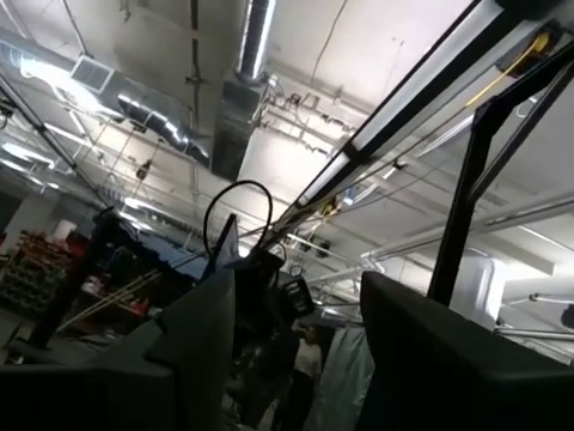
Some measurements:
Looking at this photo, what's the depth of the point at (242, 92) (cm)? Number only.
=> 262.7
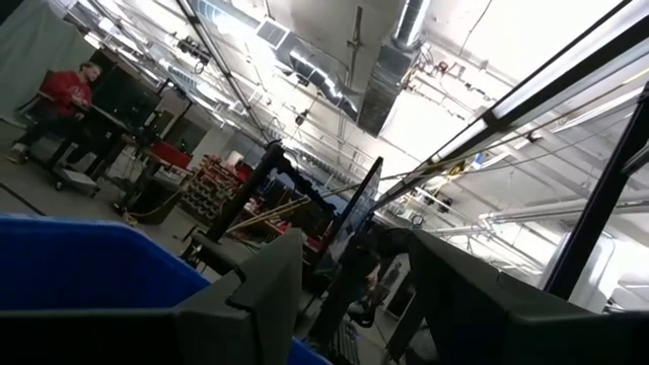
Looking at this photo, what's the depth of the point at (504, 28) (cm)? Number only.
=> 219.2
